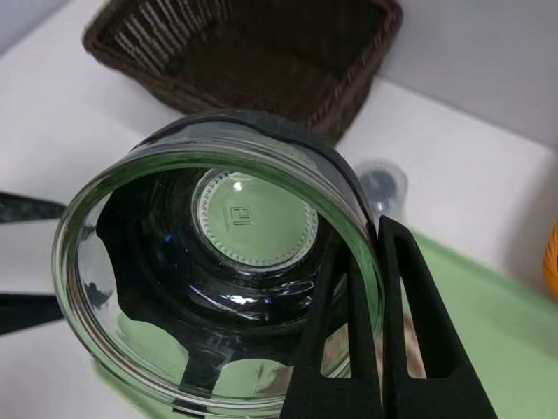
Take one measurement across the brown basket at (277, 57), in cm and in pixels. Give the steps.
Physical size ≈ 25.1 cm
Edge pixels: (121, 71), (375, 71)
Apparent size = 375 - 121 = 254 px
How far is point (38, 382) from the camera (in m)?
0.411
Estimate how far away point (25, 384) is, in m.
0.411
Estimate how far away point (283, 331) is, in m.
0.126
